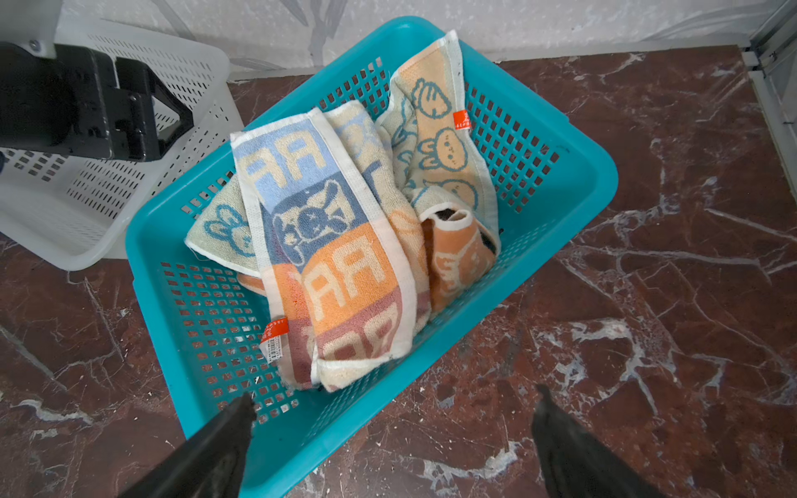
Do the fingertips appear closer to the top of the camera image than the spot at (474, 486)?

Yes.

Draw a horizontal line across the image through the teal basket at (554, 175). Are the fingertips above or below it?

Below.

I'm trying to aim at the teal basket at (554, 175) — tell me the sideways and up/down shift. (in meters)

Right 0.146 meters; up 0.033 meters.

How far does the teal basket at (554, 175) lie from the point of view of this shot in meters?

0.240 meters.

